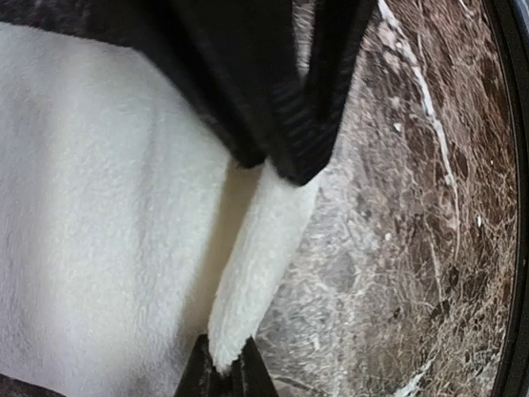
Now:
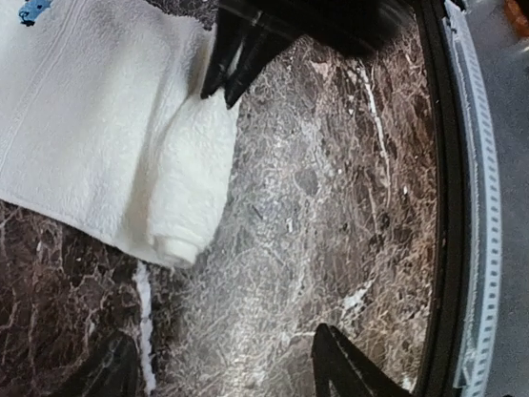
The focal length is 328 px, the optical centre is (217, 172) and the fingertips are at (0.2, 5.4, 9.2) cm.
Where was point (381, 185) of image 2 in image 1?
[448, 230]
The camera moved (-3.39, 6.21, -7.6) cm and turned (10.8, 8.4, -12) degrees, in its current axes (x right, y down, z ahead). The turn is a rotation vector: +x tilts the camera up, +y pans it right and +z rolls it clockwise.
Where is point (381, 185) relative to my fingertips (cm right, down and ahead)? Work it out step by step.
Match in image 1: (448, 230)
Lens distortion: too large to triangulate
Depth by eye ≈ 20.6 cm
Right of the camera ≈ 11.3 cm
Down from the camera ≈ 0.9 cm
Offset = (right, down, depth) − fingertips = (11.3, 0.9, 20.6) − (0.2, 5.4, 9.2) = (11.1, -4.5, 11.4) cm
Is that point where the fingertips would close? no
